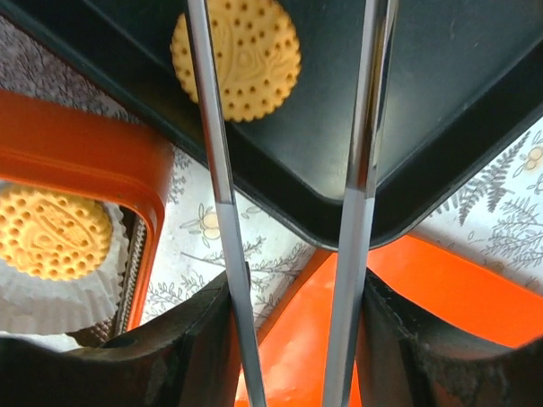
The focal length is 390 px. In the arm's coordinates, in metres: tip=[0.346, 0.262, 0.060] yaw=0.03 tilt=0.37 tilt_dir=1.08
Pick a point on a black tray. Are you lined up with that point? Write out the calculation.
Black tray: pixel (490, 58)
Going straight down, the gripper lands at: (285, 226)
Gap right in the picture: about 0.100 m
Gap up in the picture: about 0.063 m
Picture right, in the arm's axes = (cos(yaw), sin(yaw)) = (cos(0.03), sin(0.03)) = (1.000, 0.030)
Picture up, in the arm's axes = (-sin(yaw), cos(yaw)) = (-0.030, 1.000)
Move = gap right * picture right + gap up * picture up = 0.100 * (1.000, 0.030) + 0.063 * (-0.030, 1.000) = (0.098, 0.066) m
New position = tip + move = (0.346, 0.262) + (0.098, 0.066) = (0.444, 0.328) m
Length of the move = sqrt(0.098^2 + 0.066^2) = 0.118 m
Lined up (within 0.02 m)? 0.118 >= 0.02, so no
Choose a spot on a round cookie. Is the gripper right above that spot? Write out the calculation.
Round cookie: pixel (48, 229)
Going straight down, the gripper lands at: (285, 226)
Gap right in the picture: about -0.099 m
Gap up in the picture: about 0.008 m
Picture right, in the arm's axes = (cos(yaw), sin(yaw)) = (cos(0.03), sin(0.03)) = (1.000, 0.030)
Picture up, in the arm's axes = (-sin(yaw), cos(yaw)) = (-0.030, 1.000)
Move = gap right * picture right + gap up * picture up = -0.099 * (1.000, 0.030) + 0.008 * (-0.030, 1.000) = (-0.099, 0.005) m
New position = tip + move = (0.346, 0.262) + (-0.099, 0.005) = (0.247, 0.267) m
Length of the move = sqrt((-0.099)^2 + 0.005^2) = 0.099 m
Lined up (within 0.02 m)? 0.099 >= 0.02, so no
